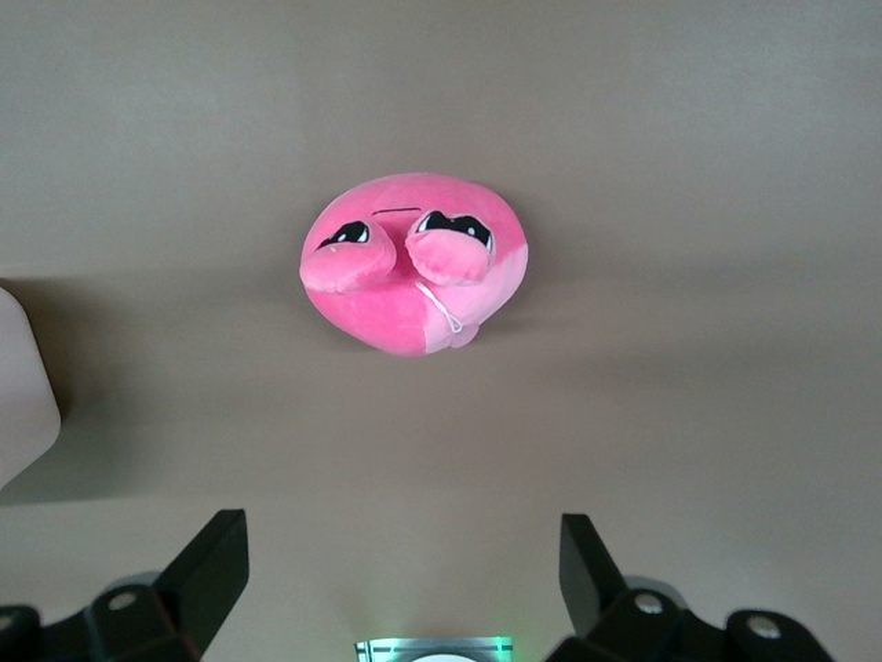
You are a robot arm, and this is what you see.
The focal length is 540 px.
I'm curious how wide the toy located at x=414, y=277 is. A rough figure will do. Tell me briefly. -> The span of the toy located at x=414, y=277 from edge to edge is 15 centimetres.
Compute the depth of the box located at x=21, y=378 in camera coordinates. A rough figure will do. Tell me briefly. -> The distance from the camera to the box located at x=21, y=378 is 51 centimetres.
